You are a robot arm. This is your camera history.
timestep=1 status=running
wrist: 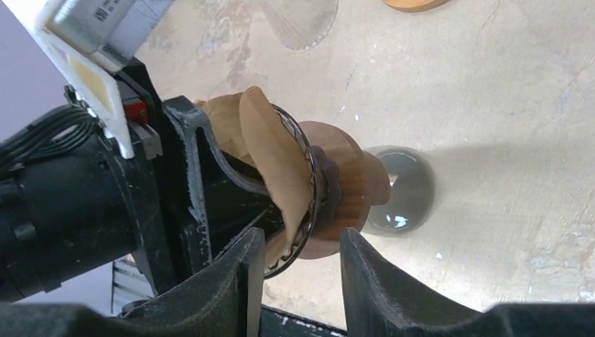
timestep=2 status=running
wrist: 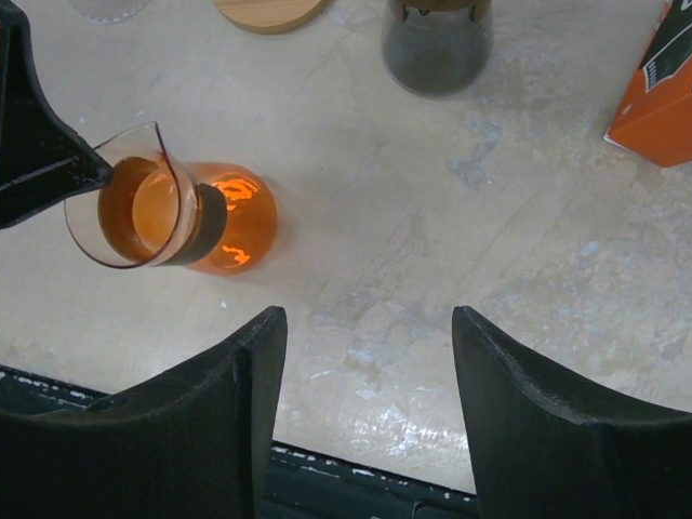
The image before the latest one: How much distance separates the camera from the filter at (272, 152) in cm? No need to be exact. Estimated at 20 cm.
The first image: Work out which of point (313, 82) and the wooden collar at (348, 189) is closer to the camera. It's the wooden collar at (348, 189).
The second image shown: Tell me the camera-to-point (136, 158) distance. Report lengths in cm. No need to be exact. About 27 cm from the camera.
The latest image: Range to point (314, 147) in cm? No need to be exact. I'd estimate 40 cm.
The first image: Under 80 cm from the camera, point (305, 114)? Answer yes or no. Yes
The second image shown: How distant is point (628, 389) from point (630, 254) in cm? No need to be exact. My estimate is 10 cm.
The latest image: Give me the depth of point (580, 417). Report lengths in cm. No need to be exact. Approximately 6 cm.
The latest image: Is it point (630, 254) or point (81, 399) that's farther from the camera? It would be point (81, 399).
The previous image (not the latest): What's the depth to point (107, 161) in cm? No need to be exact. Depth: 16 cm.
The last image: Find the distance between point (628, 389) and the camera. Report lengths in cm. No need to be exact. Around 34 cm.
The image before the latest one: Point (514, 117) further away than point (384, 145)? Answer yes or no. No
